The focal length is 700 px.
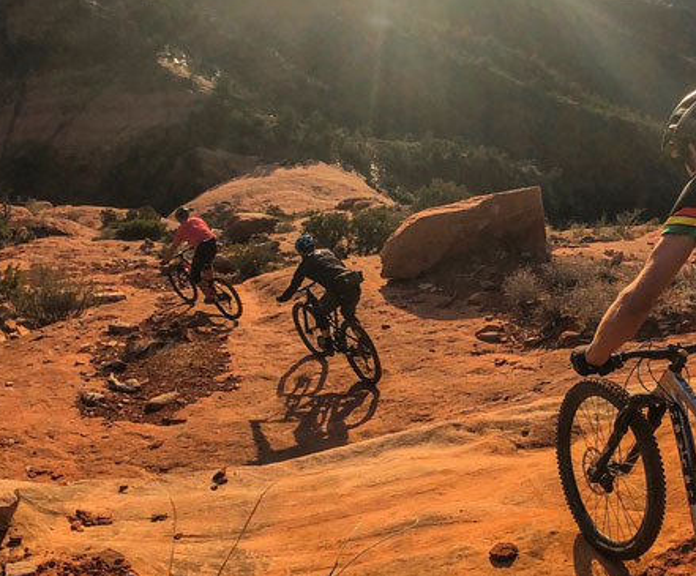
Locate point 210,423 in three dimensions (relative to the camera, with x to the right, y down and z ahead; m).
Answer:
(-1.41, 1.40, 7.51)

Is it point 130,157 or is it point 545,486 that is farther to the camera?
point 130,157

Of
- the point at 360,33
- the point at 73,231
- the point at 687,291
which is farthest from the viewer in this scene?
the point at 360,33

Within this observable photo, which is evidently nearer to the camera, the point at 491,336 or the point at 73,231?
the point at 491,336

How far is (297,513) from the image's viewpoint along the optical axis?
4732 mm

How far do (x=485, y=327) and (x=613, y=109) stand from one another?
37580 mm

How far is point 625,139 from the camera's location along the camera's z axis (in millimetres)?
37568

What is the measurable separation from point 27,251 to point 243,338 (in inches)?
338

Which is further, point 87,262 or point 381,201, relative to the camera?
point 381,201

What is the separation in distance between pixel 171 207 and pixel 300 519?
2497 cm

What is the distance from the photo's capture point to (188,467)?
6696 millimetres

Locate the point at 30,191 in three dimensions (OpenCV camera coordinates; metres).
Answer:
(-13.58, -4.20, 31.23)

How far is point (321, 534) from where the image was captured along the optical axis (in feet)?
14.3

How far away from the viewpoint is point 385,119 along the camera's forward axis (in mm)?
39268

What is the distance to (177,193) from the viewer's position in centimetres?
2937

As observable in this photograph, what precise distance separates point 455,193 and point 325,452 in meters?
14.3

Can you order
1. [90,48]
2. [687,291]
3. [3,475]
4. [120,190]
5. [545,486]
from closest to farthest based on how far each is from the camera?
[545,486]
[3,475]
[687,291]
[120,190]
[90,48]

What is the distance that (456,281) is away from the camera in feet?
34.5

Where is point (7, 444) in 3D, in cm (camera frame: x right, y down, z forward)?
(-318, 145, 695)

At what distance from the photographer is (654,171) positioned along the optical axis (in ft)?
120

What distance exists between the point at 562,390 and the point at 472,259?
174 inches

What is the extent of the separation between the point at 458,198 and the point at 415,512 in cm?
1582

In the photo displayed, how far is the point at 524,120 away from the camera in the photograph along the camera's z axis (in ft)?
131
